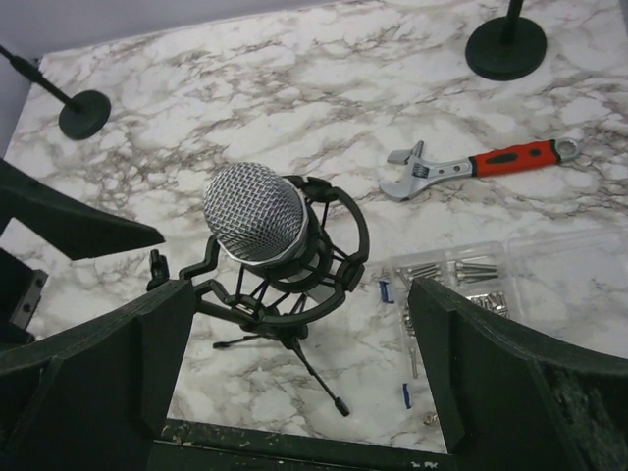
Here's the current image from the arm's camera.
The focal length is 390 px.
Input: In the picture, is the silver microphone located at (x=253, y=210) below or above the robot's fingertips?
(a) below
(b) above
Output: (b)
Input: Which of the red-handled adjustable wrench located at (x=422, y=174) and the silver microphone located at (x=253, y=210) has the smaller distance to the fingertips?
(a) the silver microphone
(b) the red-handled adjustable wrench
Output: (a)
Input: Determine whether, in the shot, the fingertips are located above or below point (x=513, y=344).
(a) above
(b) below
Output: (a)
